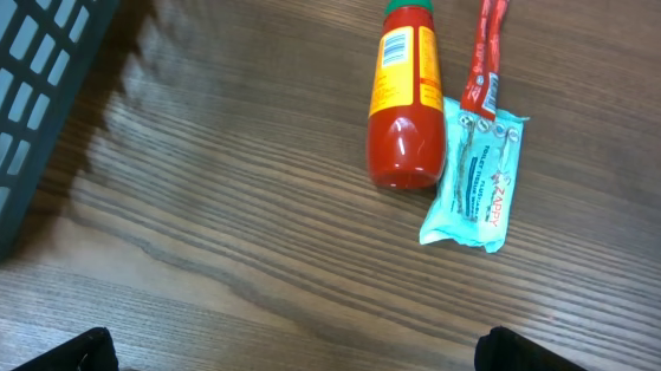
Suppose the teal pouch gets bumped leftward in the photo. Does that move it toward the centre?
yes

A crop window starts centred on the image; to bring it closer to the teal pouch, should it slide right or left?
right

